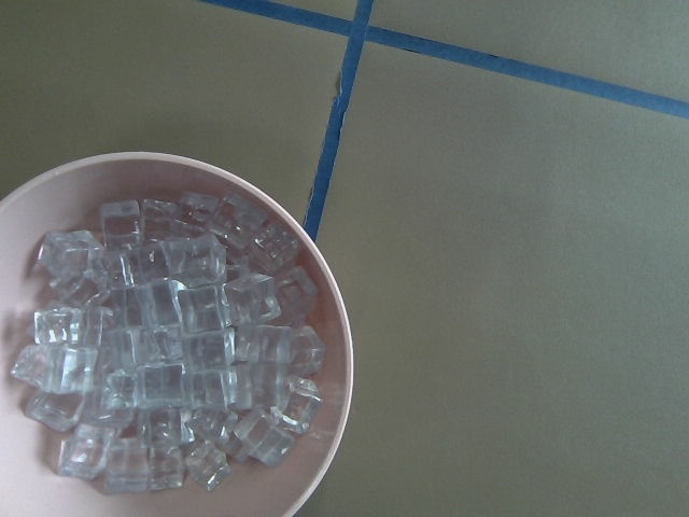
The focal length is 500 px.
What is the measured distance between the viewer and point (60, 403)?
0.278 m

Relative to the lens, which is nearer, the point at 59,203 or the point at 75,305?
the point at 59,203

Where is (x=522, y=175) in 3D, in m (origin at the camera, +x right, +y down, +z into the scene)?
(0.116, -0.054, 0.327)

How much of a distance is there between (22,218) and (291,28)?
0.197 metres

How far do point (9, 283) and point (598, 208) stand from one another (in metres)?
0.356

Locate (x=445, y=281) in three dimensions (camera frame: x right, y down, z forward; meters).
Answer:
(0.066, 0.016, 0.329)

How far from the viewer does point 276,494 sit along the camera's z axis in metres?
0.264

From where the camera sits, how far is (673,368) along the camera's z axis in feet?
1.083

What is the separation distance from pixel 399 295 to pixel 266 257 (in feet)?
0.337

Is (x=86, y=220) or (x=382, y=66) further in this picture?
(x=382, y=66)

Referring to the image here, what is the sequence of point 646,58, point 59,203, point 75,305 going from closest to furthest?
point 59,203 < point 75,305 < point 646,58

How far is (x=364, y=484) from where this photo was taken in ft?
1.092

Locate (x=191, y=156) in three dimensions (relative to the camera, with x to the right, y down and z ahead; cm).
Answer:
(-10.2, -6.6, 32.8)

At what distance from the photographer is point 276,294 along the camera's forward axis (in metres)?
0.275

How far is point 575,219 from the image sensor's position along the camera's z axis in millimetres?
327

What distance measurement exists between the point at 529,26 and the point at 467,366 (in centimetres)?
22.7

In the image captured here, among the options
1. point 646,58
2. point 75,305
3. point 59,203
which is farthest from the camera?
point 646,58

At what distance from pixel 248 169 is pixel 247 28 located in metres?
0.092

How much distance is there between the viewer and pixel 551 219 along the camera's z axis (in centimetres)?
32.8

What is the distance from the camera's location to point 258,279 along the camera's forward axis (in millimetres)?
271

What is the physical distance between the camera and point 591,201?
1.073 ft

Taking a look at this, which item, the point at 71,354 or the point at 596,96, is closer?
the point at 71,354

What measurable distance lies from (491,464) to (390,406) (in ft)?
0.256
